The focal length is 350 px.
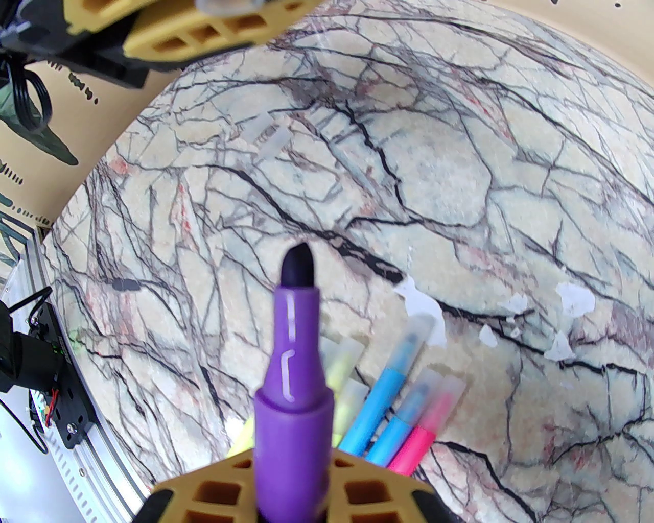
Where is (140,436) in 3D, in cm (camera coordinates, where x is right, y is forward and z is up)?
(-13.5, 24.9, -15.1)

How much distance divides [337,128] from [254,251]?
13.7 cm

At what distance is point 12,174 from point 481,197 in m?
0.66

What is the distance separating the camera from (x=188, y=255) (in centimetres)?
30.3

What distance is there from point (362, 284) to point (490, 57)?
0.962 ft

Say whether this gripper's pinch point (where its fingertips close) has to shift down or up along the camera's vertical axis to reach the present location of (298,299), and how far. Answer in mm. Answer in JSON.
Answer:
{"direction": "up", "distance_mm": 43}

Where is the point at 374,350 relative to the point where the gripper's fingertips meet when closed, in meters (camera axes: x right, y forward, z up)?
(0.050, 0.123, -0.006)

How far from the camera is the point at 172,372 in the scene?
262 millimetres

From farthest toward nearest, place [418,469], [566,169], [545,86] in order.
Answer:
[545,86] > [566,169] > [418,469]

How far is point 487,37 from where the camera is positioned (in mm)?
283

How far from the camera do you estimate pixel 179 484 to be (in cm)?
6.1

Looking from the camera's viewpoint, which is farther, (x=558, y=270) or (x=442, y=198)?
(x=442, y=198)

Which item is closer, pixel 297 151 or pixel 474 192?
pixel 474 192

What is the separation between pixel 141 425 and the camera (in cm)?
25.3

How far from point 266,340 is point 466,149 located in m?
0.22

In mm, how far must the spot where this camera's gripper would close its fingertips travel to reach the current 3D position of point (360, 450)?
116

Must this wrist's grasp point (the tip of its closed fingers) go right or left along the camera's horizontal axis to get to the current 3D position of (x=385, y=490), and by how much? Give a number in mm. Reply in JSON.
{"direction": "right", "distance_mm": 18}

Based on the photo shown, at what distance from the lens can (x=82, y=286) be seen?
35.4 centimetres

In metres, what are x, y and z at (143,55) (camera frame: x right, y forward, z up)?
(-0.045, 0.079, 0.062)

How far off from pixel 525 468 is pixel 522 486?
1.3cm

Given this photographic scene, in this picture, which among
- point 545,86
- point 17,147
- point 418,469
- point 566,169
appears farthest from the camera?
point 17,147

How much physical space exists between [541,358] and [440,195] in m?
0.14

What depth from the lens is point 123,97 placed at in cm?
49.3

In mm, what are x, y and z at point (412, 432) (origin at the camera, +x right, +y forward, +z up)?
(69, 175, -99)

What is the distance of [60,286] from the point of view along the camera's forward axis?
37.7 cm

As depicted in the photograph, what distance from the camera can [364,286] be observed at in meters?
0.23

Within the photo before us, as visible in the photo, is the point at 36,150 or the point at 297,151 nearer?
the point at 297,151
